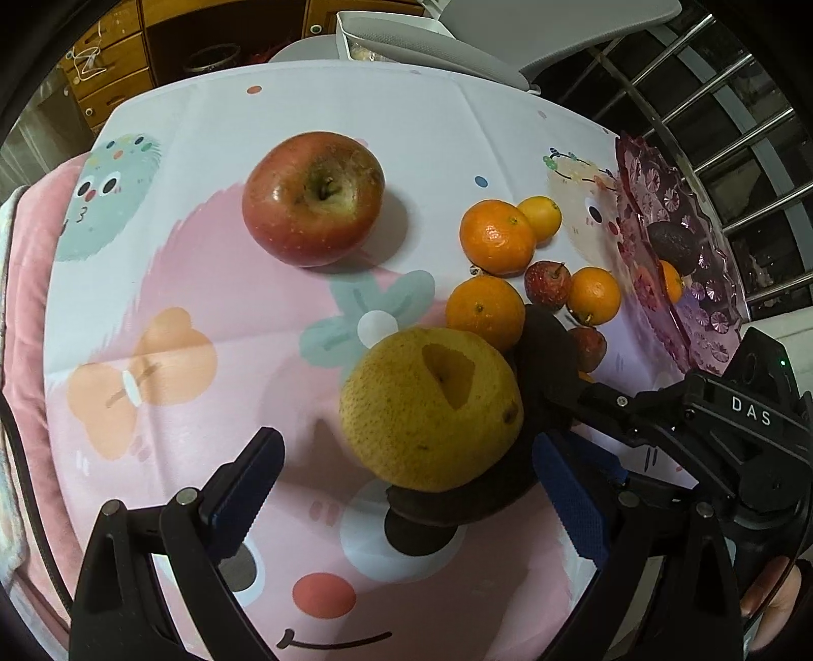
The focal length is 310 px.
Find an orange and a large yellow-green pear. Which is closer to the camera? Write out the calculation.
Orange: pixel (498, 239), depth ≈ 15.5 cm
Large yellow-green pear: pixel (430, 409), depth ≈ 9.8 cm
Comparison: 9.8 < 15.5
Answer: large yellow-green pear
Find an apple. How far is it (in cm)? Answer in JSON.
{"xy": [311, 198], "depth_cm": 11.0}
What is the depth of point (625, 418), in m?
0.102
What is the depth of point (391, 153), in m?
0.184
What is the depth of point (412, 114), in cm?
19.8
